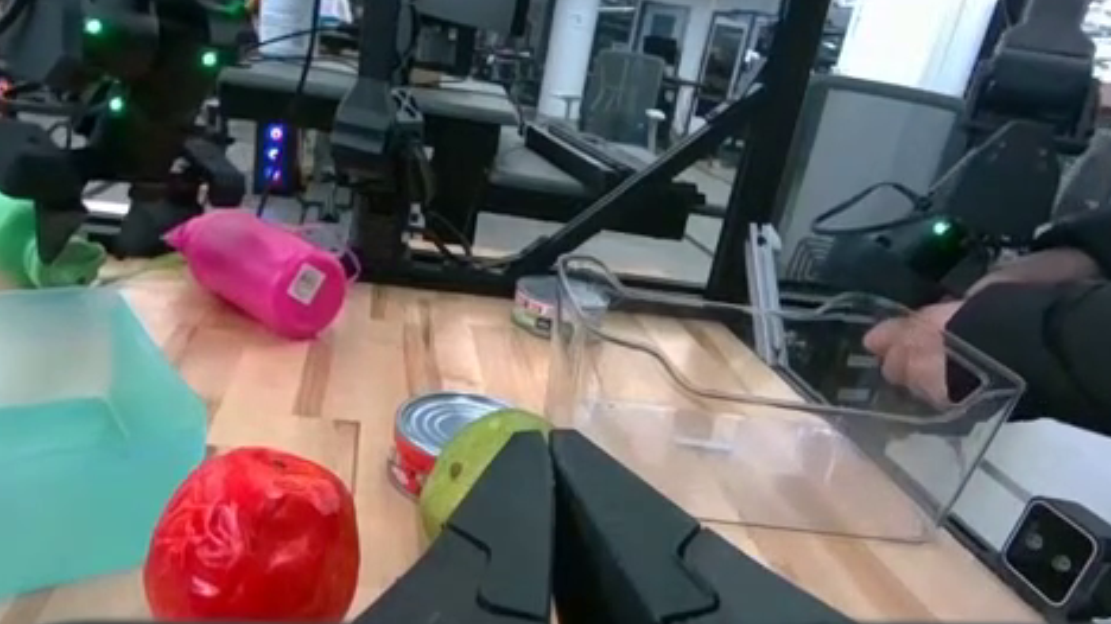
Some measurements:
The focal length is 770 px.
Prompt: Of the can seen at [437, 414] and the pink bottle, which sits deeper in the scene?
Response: The pink bottle.

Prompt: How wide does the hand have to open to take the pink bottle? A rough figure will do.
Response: 3 inches.

